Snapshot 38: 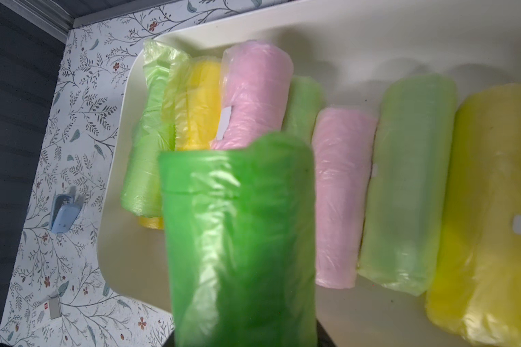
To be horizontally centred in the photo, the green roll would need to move left.
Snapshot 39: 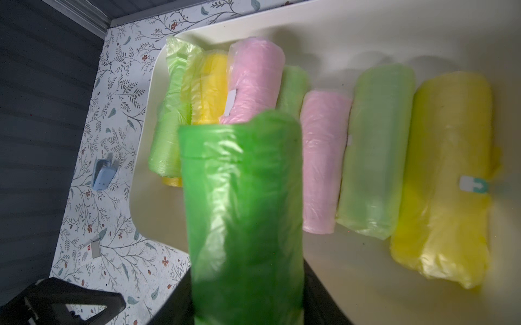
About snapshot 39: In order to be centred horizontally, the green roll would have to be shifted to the left.
